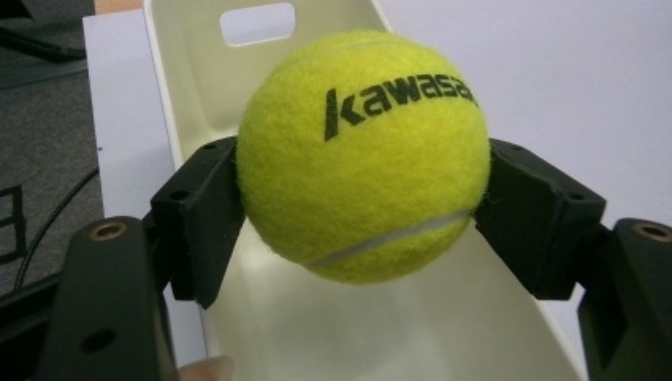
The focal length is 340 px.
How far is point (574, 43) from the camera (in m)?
0.29
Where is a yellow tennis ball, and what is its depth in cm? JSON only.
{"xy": [362, 154], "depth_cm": 7.4}
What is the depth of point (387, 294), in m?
0.19
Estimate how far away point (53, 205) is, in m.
0.91
